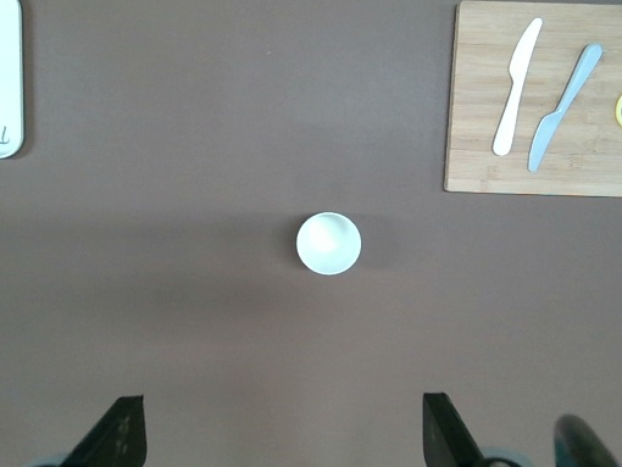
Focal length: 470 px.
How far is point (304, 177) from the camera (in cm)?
63.4
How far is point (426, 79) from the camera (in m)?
0.613
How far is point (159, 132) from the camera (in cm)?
62.3
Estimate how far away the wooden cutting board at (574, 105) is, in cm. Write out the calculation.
True span: about 23.9 cm
Endpoints: (572, 193), (577, 5)
Span in pixels = sqrt((577 - 572)^2 + (193 - 5)^2) = 188 px
Depth = focal length * true span / span in pixels = 470 * 23.9 / 188 = 59.8 cm
